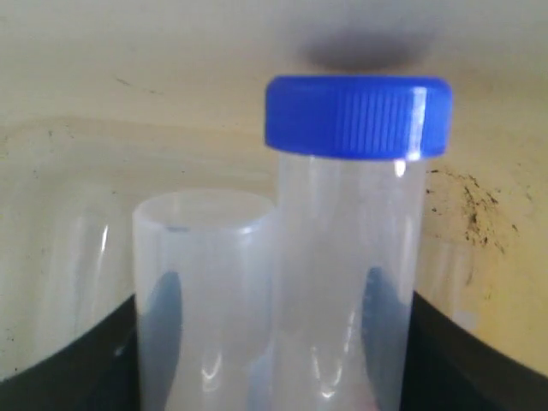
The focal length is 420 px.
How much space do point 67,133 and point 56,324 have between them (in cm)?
8.8

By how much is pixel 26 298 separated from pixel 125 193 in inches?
2.59

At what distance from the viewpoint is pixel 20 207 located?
0.646 feet

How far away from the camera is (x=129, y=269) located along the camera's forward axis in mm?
196

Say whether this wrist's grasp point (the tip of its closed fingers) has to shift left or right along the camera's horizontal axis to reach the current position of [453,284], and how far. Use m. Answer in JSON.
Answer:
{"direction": "right", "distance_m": 0.080}

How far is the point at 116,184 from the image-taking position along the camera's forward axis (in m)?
0.198

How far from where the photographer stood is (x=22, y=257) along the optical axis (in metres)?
0.196

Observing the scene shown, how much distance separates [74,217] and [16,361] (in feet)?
0.230

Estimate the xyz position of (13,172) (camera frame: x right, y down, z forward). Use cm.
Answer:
(-12.0, -0.6, 19.7)

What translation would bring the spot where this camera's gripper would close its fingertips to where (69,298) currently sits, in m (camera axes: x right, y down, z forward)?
(-0.093, 0.020, 0.075)

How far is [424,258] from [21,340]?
0.608ft

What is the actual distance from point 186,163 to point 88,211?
5.1cm

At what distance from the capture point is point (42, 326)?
0.639ft

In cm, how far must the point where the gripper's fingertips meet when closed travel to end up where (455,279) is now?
10.6

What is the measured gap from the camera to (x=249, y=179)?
0.632 ft

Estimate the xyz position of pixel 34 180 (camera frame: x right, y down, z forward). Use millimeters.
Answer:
(-110, -2, 198)

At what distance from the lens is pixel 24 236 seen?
7.74 inches

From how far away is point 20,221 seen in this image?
0.645 ft

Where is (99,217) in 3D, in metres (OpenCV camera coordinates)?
(-0.080, 0.015, 0.197)

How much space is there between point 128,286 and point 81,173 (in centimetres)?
5.7

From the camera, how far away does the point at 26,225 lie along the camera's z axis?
0.197 meters
